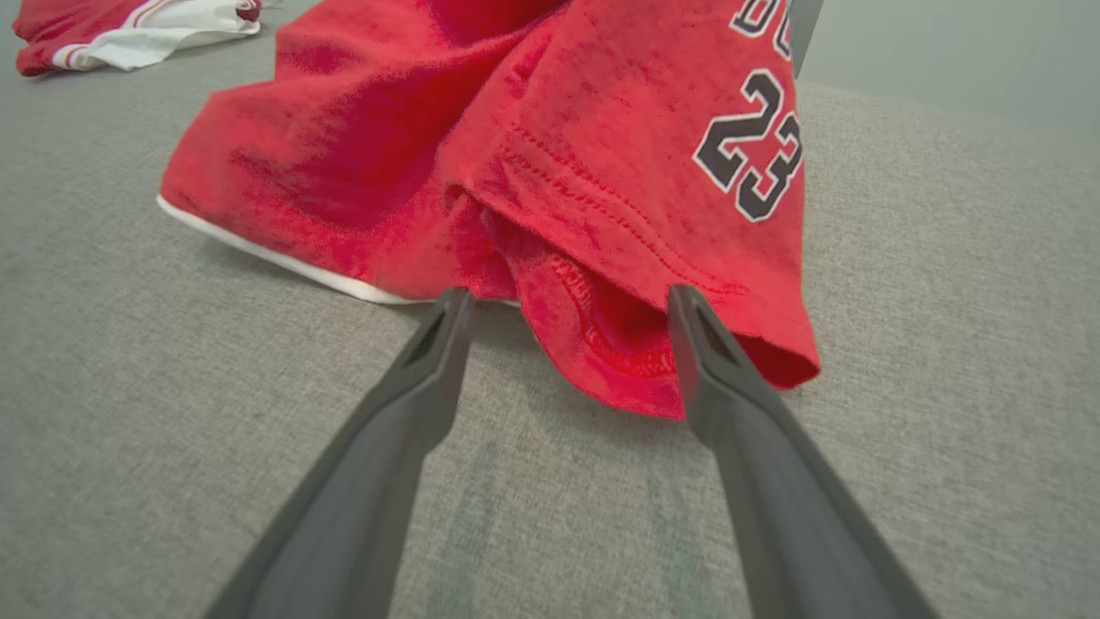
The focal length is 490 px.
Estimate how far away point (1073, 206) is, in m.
0.219
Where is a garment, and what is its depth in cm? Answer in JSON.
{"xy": [515, 137], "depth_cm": 11.4}
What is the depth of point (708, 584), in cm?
11.6
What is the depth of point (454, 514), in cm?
12.8
